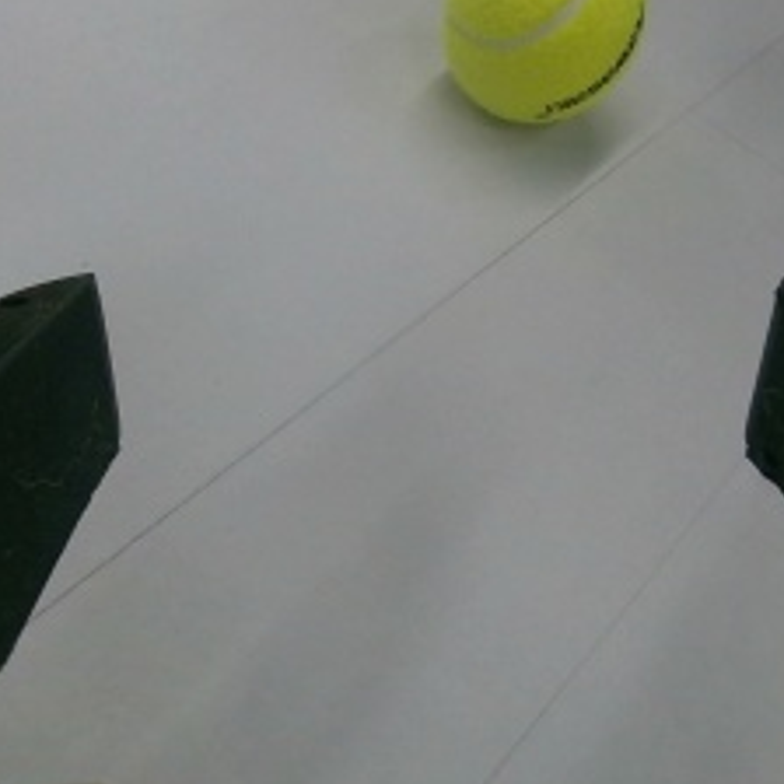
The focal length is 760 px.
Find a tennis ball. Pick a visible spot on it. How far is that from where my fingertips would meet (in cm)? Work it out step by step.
Where the fingertips would meet: pixel (418, 349), depth ≈ 10.8 cm
Tennis ball: pixel (540, 29), depth ≈ 22.7 cm
Ahead = object depth - fingertip depth = 22.7 - 10.8 = 11.9 cm
Right of the fingertips ≈ 4.2 cm
Down from the fingertips ≈ -10.1 cm
Distance = √(ahead² + right² + down²) = √(11.9² + 4.2² + (-10.1)²) = 16.2 cm
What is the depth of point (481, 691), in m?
0.168
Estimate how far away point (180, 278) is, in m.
0.216
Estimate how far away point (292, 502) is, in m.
0.185
